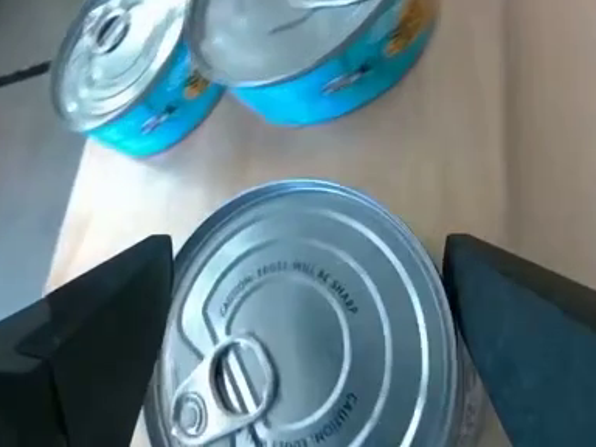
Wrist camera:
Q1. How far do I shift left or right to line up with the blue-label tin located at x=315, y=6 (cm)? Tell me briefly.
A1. Something like 0.4 centimeters right.

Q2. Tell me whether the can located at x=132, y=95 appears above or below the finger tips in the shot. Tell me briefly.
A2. The can located at x=132, y=95 appears above the finger tips in the shot.

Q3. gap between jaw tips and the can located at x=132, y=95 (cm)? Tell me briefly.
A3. Roughly 11.4 centimeters.

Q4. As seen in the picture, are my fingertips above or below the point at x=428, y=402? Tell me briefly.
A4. The fingertips appear above the point at x=428, y=402 in the picture.

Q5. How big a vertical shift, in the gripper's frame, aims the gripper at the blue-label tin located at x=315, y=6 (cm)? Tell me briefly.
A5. A correction of 5.0 centimeters up.

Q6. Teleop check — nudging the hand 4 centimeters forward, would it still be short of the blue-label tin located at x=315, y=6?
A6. Yes.

